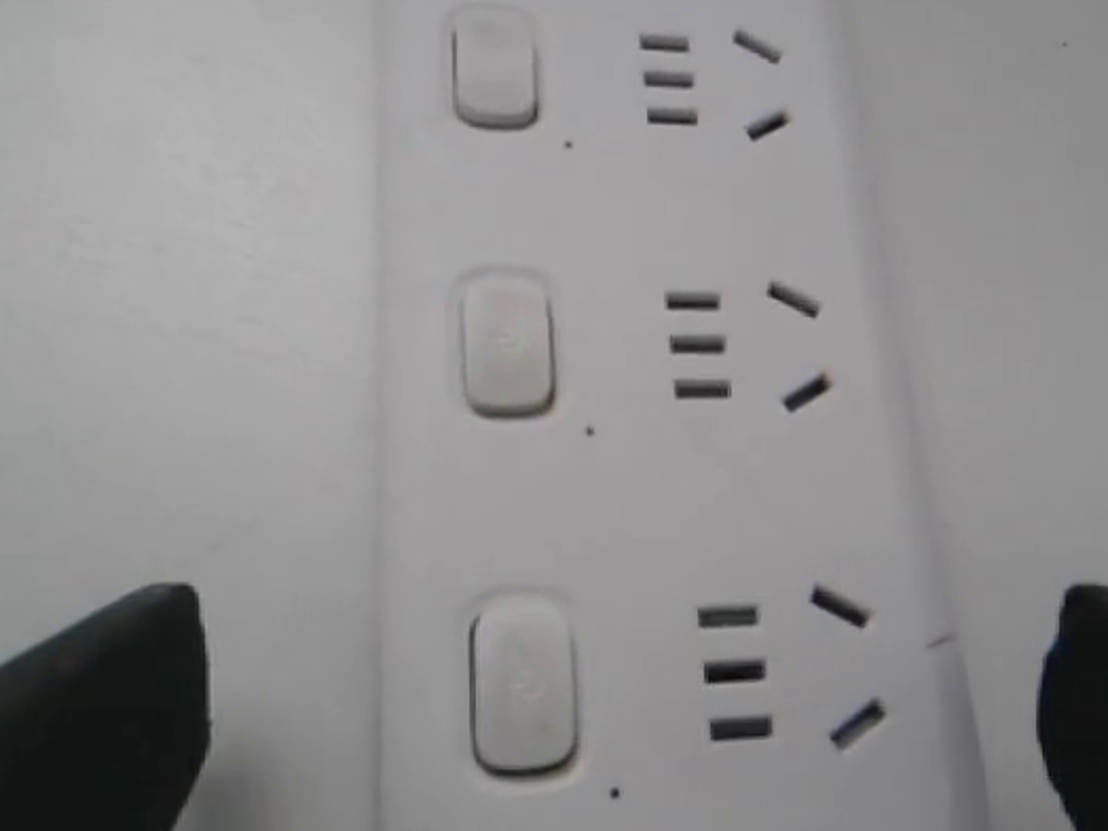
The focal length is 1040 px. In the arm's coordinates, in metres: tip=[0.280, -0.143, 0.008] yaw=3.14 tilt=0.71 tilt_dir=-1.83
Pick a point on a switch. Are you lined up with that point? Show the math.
Switch: at (525, 724)
Where the gripper would land, going straight down: (641, 699)
Offset right in the picture ≈ -0.013 m
Offset up in the picture ≈ -0.002 m
Picture right, in the arm's axes = (cos(yaw), sin(yaw)) = (cos(3.14), sin(3.14)) = (-1.000, 0.002)
Picture up, in the arm's axes = (-sin(yaw), cos(yaw)) = (-0.002, -1.000)
Move = offset right × picture right + offset up × picture up = -0.013 × (-1.000, 0.002) + (-0.002) × (-0.002, -1.000) = (0.013, 0.002) m
New position = tip + move = (0.280, -0.143) + (0.013, 0.002) = (0.293, -0.141) m
Distance to move = √(0.013² + 0.002²) = 0.013 m
Lined up (within 0.02 m)? 0.013 < 0.02, so yes
